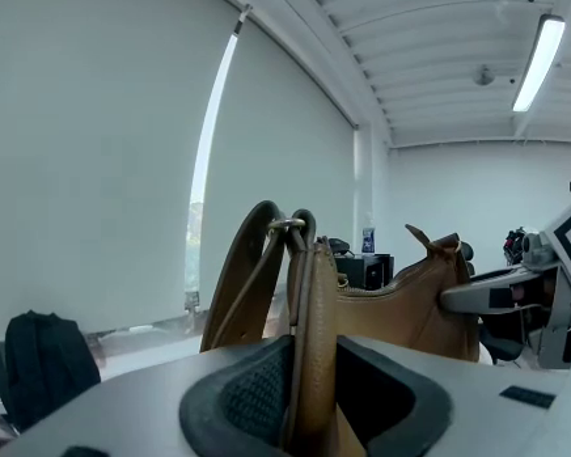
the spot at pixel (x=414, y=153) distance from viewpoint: 2.81 metres
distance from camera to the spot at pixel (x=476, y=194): 2.17 metres
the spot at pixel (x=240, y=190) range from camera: 1.03 metres
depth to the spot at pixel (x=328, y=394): 0.08 metres
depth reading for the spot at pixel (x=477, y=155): 2.15 metres
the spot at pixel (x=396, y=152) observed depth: 3.01 metres
